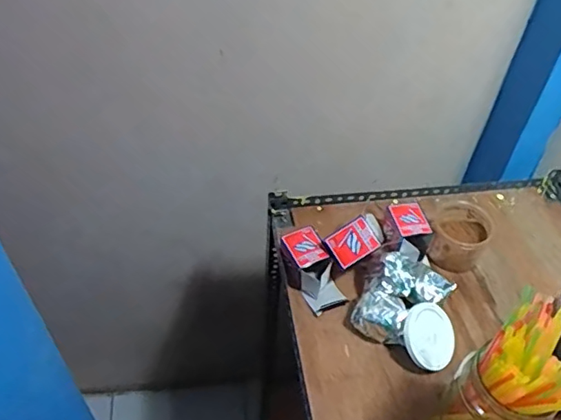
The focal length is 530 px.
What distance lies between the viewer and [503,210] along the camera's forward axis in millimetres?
902

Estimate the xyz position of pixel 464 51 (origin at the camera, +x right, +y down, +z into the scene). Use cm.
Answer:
(32.4, -28.0, 93.4)

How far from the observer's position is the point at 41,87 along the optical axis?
35.53 inches

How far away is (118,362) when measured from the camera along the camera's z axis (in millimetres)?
1544

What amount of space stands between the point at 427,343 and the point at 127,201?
0.732 m

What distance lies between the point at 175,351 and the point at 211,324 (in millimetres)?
164

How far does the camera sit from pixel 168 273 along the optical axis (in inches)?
51.64

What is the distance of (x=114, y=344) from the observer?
1.497 m

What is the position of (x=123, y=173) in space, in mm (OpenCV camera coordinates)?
(-329, -77, 1111)

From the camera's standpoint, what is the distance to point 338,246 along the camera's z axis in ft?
2.428

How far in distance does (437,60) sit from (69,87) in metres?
0.652

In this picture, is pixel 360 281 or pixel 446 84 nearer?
pixel 360 281

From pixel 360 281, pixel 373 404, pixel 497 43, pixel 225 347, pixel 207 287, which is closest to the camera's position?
pixel 373 404

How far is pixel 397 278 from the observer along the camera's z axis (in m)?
0.711

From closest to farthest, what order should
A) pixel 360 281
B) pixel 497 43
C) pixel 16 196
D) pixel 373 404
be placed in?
1. pixel 373 404
2. pixel 360 281
3. pixel 497 43
4. pixel 16 196

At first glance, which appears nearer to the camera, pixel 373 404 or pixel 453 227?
pixel 373 404

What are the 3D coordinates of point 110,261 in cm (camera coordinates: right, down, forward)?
(-41.2, 12.4, 128.2)

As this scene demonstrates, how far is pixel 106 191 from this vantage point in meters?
1.151

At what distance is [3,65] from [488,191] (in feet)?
2.720

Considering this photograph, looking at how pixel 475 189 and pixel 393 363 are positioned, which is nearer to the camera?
pixel 393 363

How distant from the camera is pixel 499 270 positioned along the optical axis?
816 mm

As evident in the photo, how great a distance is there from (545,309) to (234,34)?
639 mm

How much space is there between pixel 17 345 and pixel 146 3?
0.524 m
